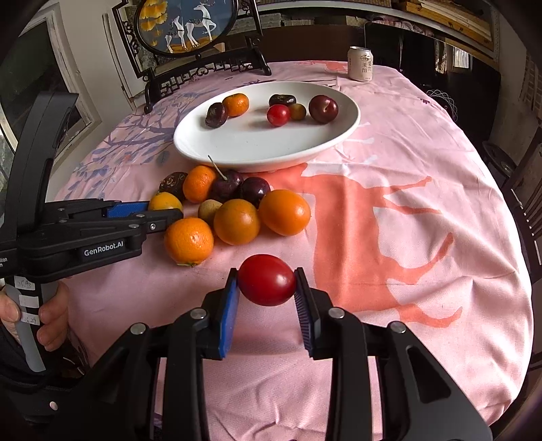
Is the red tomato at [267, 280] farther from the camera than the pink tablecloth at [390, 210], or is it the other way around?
pink tablecloth
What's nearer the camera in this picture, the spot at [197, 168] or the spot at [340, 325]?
spot at [340, 325]
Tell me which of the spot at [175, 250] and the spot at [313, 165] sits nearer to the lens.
spot at [175, 250]
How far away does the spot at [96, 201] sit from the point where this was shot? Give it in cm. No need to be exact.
14
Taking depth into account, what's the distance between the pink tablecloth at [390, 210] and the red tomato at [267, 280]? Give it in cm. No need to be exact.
13
